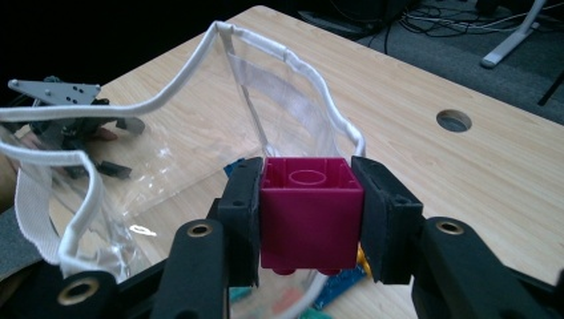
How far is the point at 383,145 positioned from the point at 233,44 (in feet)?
0.839

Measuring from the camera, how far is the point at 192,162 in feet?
1.423

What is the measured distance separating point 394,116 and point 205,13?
3.826 feet

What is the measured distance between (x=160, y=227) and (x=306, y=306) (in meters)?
0.292

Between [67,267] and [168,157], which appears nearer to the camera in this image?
[67,267]

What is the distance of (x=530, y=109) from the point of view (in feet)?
4.212

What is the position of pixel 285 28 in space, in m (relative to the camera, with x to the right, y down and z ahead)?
(0.009, -0.296, 0.650)

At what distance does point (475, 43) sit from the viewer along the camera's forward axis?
1627 millimetres

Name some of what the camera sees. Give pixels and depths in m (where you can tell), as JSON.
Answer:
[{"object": "clear bag", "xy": [165, 133]}, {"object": "magenta brick", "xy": [310, 206], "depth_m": 0.090}]

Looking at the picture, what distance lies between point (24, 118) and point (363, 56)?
1.700ft

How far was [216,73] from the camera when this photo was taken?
0.569 m

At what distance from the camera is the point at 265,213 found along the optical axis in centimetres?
9.0

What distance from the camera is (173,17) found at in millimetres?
1194

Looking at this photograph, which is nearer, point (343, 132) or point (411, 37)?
point (343, 132)

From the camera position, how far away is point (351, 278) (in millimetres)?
302

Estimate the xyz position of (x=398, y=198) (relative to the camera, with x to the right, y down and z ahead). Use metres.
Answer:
(0.030, 0.010, 0.075)

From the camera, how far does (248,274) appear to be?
77mm

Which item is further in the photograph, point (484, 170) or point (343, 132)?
point (484, 170)
